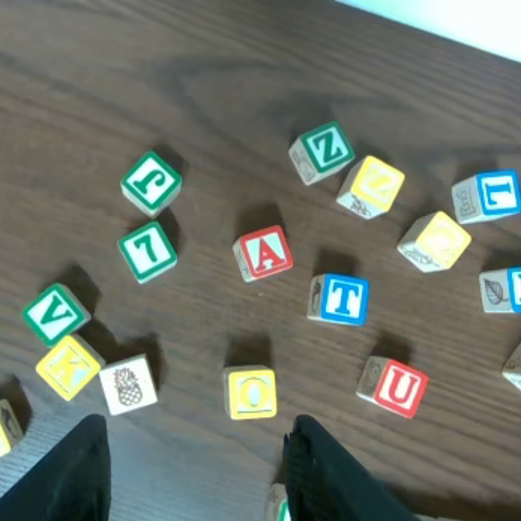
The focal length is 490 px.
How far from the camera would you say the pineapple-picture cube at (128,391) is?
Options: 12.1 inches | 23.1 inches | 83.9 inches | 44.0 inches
12.1 inches

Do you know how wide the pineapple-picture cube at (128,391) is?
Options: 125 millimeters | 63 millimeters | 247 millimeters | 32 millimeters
32 millimeters

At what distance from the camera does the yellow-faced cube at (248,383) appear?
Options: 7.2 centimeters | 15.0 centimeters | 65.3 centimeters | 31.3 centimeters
31.3 centimeters

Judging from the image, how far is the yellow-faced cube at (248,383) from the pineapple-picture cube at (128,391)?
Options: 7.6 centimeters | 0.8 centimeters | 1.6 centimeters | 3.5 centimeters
7.6 centimeters

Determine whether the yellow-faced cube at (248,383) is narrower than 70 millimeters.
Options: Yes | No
Yes

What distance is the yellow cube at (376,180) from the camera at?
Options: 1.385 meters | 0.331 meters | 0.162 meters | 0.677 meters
0.331 meters

